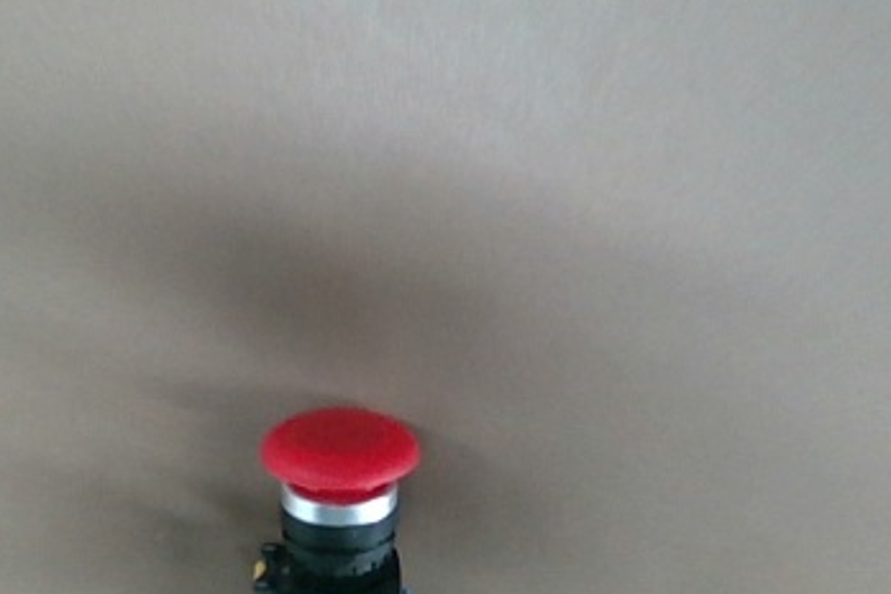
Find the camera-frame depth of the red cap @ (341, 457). I'd estimate 23.1 centimeters.
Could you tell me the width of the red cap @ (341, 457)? Best guess: 3.7 centimeters.
